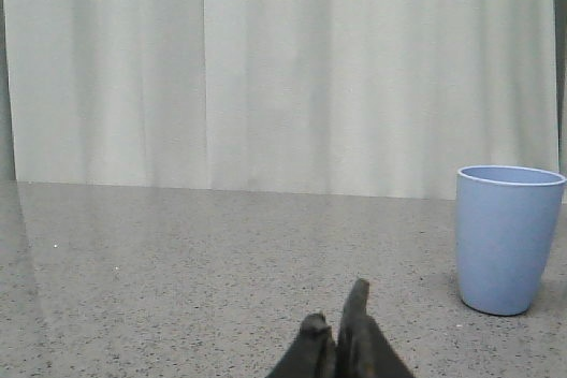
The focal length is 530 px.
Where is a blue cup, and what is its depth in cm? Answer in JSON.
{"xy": [507, 205], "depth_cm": 36.9}
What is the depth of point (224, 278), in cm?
46.3
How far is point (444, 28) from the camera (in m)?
0.727
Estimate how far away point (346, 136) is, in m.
0.784
